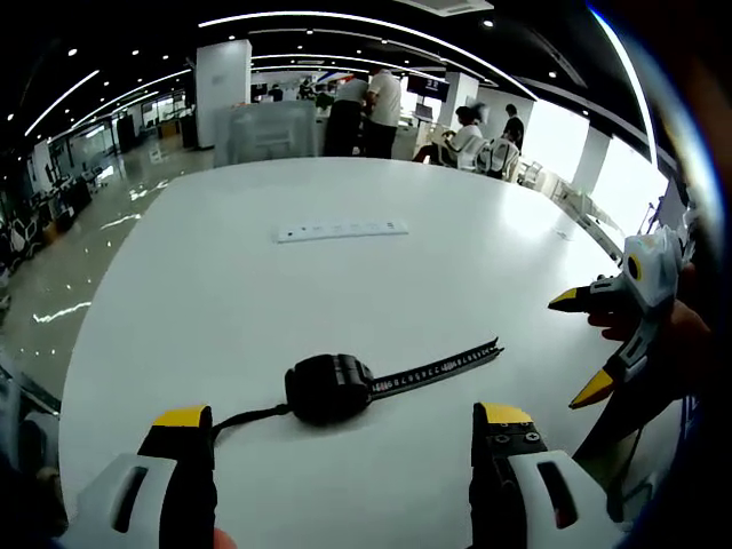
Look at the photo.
From the lens, the spot at pixel (412,246) is about 48.8 centimetres away.
The estimated depth of the spot at pixel (199,127) from the camera is 337.5 centimetres.
Weighing the spot at pixel (278,300) against the spot at pixel (222,251) for camera distance, the nearer is the spot at pixel (278,300).
Measured from the camera, the spot at pixel (501,358) is 31.7 centimetres away.
In camera coordinates, the spot at pixel (189,227) has a depth of 47.3 centimetres.
Relative to the camera, the spot at pixel (264,310) sits at a depth of 34.0 centimetres.
The spot at pixel (189,227) and the spot at pixel (264,310) are 34.3 centimetres apart.
